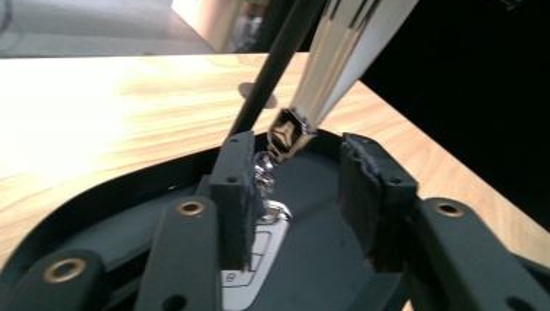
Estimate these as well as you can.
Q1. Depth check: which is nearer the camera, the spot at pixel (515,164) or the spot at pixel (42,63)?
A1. spot at pixel (42,63)

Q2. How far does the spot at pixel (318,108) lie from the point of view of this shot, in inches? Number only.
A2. 5.1

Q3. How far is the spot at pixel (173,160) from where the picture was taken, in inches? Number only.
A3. 7.5

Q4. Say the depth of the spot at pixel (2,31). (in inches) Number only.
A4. 47.8

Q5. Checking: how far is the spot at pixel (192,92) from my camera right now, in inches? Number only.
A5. 12.3

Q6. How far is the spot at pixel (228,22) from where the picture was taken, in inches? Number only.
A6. 68.6

